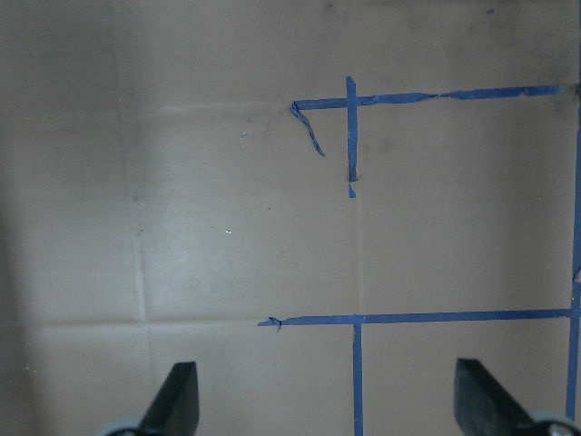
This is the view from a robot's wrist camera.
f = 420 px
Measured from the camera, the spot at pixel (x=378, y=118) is 0.450 meters away.
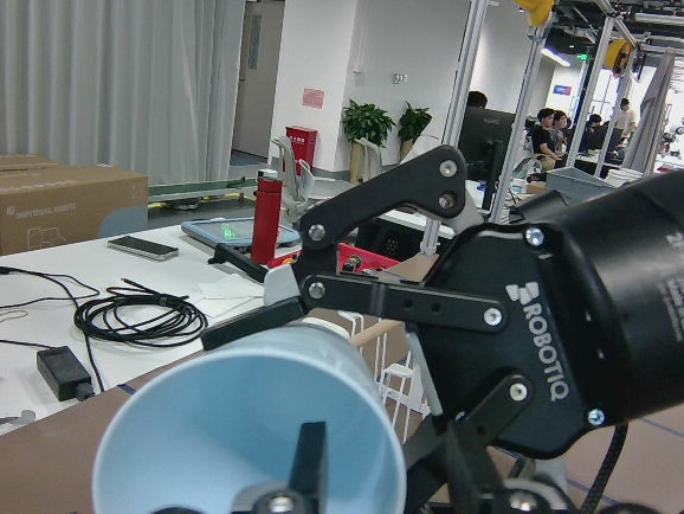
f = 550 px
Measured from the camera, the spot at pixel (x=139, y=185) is 3.283 meters away.
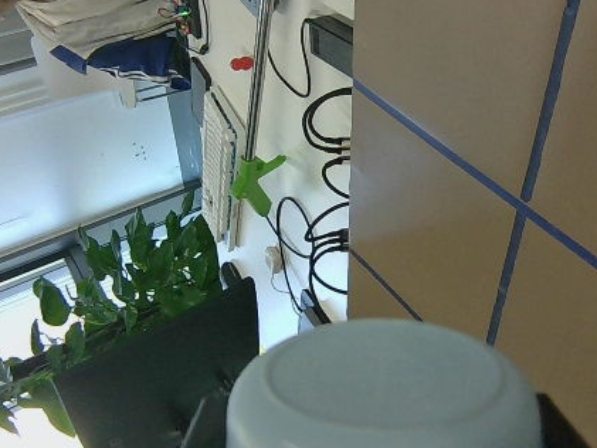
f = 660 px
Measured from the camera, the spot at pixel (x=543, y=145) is 0.479 meters away.
